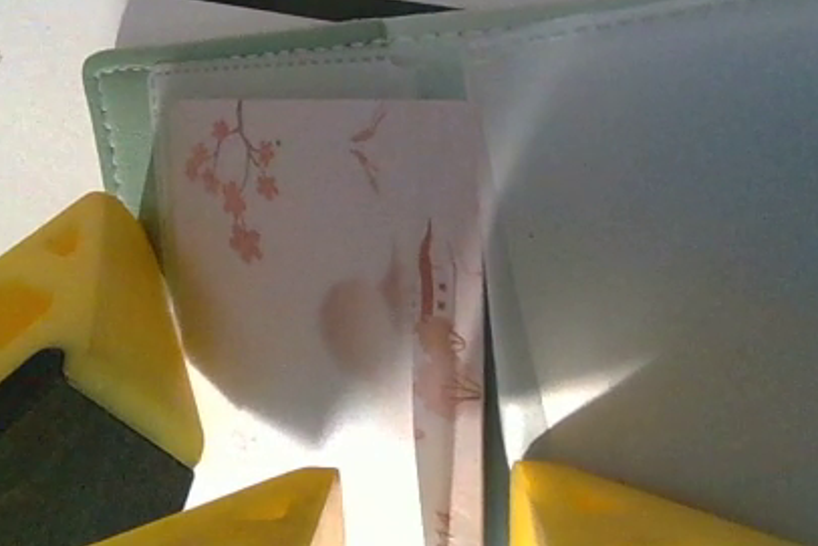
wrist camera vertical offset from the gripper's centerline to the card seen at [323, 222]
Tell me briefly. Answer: Target offset 0.024 meters up.
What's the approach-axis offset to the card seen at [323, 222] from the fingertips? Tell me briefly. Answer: 0.025 meters.
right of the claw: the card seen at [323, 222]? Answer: nope
